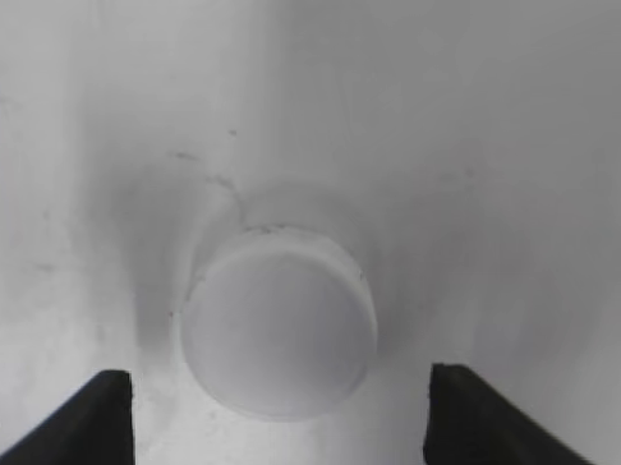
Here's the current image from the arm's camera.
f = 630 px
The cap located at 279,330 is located 0.6 inches from the end effector's fingertips.
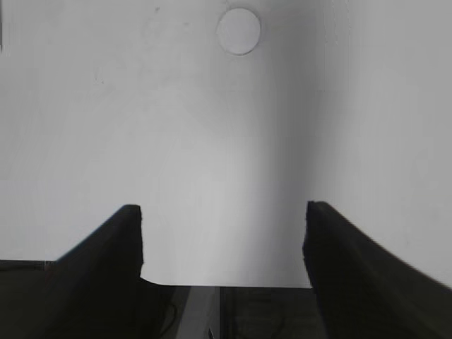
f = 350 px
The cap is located 9.5 inches from the end effector's fingertips.
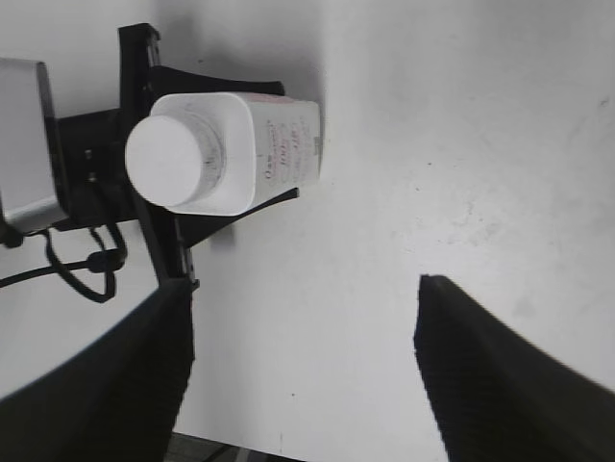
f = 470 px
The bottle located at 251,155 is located 4.1 inches from the end effector's fingertips.
